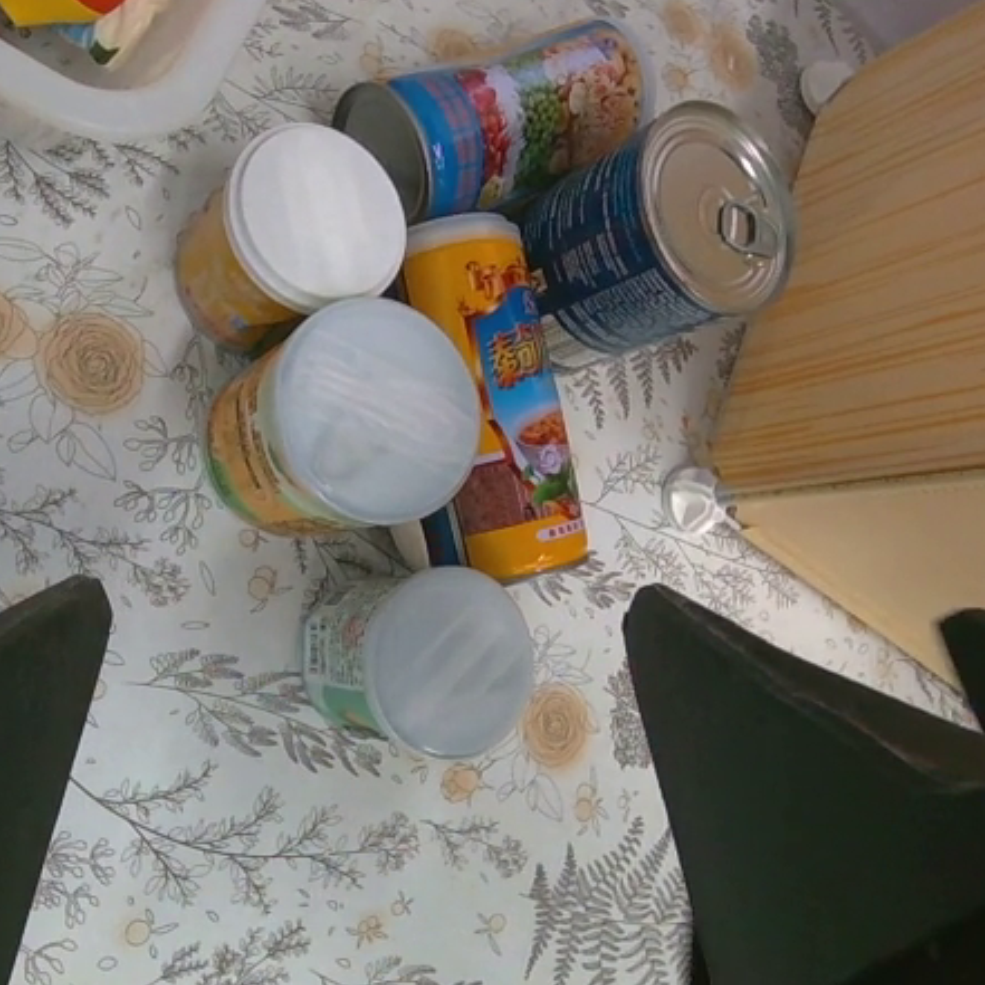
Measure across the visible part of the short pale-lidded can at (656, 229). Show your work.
Physical size ≈ 7.4 cm
Edge pixels: (630, 144), (687, 329)
Apparent size = √((687 − 630)² + (329 − 144)²) = 194 px
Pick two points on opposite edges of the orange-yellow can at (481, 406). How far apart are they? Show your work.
Physical size ≈ 14.0 cm
Edge pixels: (446, 220), (514, 580)
Apparent size = √((514 − 446)² + (580 − 220)²) = 366 px
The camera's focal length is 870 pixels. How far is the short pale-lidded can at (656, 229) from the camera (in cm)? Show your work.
Distance = focal length × physical size / apparent size = 870 × 7.4 / 194 = 33.2 cm
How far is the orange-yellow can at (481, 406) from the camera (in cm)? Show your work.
Distance = focal length × physical size / apparent size = 870 × 14.0 / 366 = 33.3 cm
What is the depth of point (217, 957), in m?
0.323
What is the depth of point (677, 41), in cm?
49.9
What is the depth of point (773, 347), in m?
0.462
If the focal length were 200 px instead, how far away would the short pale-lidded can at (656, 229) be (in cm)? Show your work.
Distance = focal length × physical size / apparent size = 200 × 7.4 / 194 = 7.6 cm
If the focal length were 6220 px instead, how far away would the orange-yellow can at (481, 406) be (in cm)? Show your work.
Distance = focal length × physical size / apparent size = 6220 × 14.0 / 366 = 237.9 cm
